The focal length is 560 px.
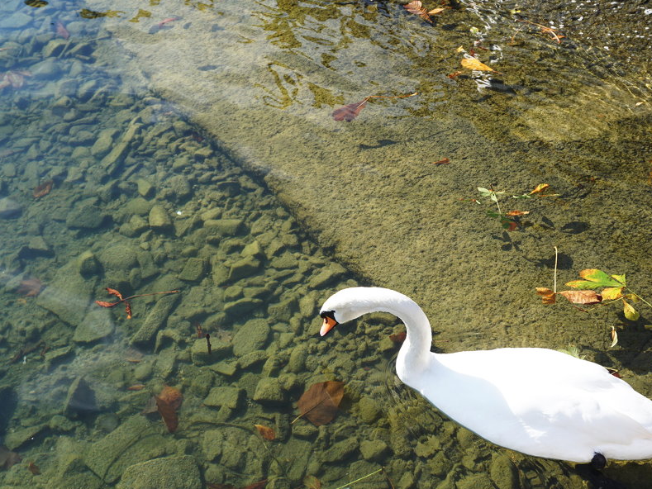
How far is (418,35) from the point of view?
4727mm

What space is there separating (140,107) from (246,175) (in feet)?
4.30

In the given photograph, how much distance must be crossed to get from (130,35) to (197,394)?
3.67 meters

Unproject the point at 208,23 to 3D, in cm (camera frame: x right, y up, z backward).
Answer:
(-108, 204, -527)

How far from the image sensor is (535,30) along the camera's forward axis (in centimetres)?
458

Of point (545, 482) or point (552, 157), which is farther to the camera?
point (552, 157)

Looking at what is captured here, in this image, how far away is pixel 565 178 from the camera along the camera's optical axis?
3.67 meters

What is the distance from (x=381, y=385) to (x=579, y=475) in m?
1.07

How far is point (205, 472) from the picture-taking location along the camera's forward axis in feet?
9.55

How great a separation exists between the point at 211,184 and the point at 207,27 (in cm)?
188

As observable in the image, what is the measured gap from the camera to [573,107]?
4.02 meters

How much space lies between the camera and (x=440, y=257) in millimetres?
3411

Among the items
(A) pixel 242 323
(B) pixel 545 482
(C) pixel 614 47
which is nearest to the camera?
(B) pixel 545 482

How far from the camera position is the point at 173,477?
2891mm

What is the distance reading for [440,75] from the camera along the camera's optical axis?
4.41 metres

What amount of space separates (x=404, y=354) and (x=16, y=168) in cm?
351

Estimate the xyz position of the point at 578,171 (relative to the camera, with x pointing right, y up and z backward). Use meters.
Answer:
(1.69, 0.49, -3.69)

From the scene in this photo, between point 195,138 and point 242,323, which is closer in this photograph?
point 242,323

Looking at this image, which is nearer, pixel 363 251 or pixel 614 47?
pixel 363 251

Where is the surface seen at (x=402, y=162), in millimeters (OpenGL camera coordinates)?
(541, 574, -3915)

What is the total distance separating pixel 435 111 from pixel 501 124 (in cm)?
49

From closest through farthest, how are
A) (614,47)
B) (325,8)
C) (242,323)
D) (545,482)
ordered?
(545,482)
(242,323)
(614,47)
(325,8)

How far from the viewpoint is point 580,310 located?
3113 millimetres
